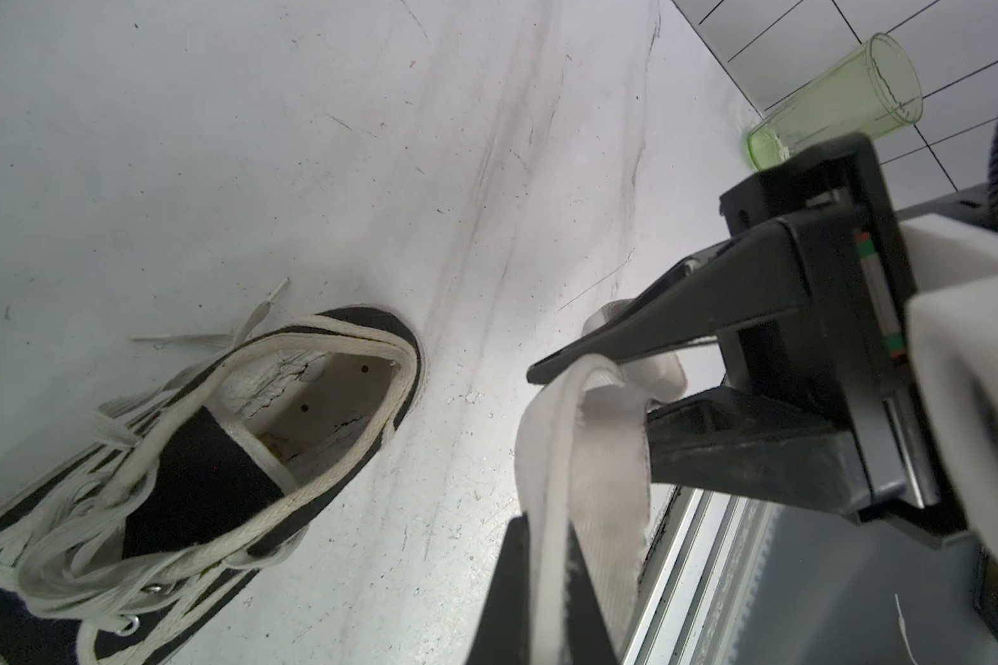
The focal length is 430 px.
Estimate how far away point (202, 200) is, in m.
0.251
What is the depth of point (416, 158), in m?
0.313
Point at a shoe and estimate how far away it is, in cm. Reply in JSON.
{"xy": [82, 585], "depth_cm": 15.3}
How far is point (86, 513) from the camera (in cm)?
15.5
